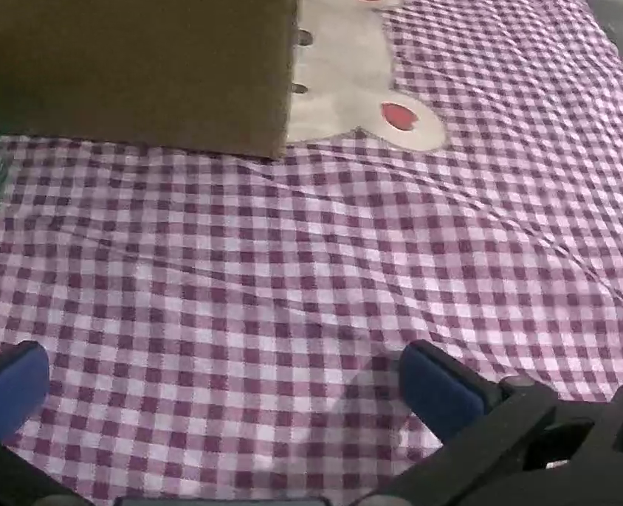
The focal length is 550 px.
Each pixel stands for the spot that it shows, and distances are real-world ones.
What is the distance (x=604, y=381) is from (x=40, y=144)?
0.268 meters

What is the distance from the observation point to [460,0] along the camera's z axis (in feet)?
1.100

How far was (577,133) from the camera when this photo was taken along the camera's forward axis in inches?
11.05

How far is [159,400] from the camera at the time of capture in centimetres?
17.7

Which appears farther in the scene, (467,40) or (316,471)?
(467,40)

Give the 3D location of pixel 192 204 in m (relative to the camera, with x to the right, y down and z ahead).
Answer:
(-0.049, -0.020, 0.224)

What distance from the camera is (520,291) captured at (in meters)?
0.217

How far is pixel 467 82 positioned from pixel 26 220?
238 mm

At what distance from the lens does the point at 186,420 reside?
0.570 feet

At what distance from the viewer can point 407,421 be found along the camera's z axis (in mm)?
182

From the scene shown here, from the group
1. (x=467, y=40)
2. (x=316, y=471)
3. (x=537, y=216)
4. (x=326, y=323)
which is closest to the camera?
(x=316, y=471)

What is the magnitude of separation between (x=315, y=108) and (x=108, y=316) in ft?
0.450

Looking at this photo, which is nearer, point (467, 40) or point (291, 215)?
point (291, 215)

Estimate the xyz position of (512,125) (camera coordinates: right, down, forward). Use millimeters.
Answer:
(109, -66, 275)

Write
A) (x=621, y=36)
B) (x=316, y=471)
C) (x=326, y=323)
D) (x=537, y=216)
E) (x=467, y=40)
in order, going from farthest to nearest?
1. (x=621, y=36)
2. (x=467, y=40)
3. (x=537, y=216)
4. (x=326, y=323)
5. (x=316, y=471)

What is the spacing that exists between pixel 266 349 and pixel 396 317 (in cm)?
5.0

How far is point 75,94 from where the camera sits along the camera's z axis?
0.207 m

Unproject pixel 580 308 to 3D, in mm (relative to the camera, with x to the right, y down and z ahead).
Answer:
(115, 24, 215)

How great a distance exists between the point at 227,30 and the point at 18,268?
0.124 meters

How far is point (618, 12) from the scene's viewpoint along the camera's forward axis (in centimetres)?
137.6

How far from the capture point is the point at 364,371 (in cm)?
19.1

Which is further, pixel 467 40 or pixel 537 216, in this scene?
pixel 467 40

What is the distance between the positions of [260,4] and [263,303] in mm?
106
